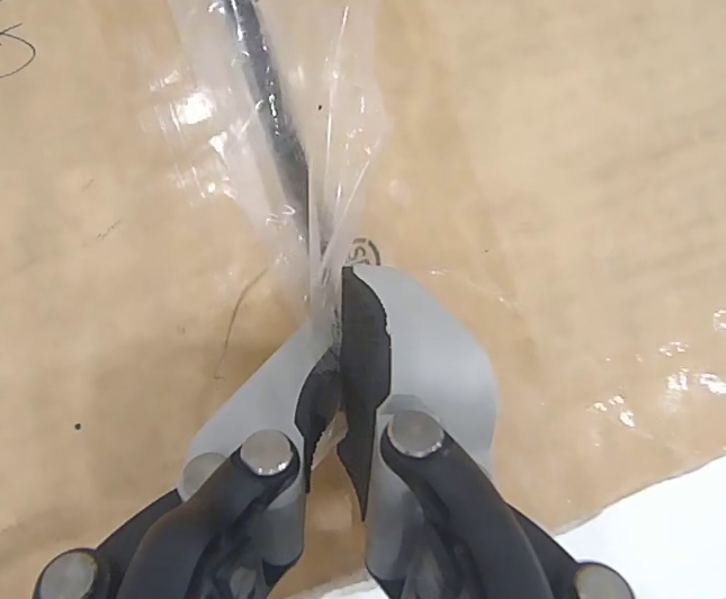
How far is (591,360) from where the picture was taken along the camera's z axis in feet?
0.46

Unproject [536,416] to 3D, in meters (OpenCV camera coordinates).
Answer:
(0.044, 0.030, 0.139)

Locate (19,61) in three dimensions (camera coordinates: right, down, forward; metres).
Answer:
(-0.081, -0.056, 0.122)

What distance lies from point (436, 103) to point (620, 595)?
4.32 inches

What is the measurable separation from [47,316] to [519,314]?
0.12m

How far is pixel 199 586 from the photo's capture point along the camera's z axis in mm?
68

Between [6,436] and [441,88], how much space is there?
136 mm

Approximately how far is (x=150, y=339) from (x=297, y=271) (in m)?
0.04

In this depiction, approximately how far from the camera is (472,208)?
0.14 m

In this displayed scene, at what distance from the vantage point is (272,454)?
8.5cm

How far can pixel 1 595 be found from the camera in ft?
0.42

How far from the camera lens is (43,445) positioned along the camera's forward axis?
12.7 centimetres

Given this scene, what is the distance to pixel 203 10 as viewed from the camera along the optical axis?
12.8 cm

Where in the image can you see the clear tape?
(276, 72)

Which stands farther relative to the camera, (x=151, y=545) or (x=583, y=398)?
(x=583, y=398)

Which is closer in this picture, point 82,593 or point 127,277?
point 82,593

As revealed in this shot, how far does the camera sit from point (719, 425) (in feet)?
0.47
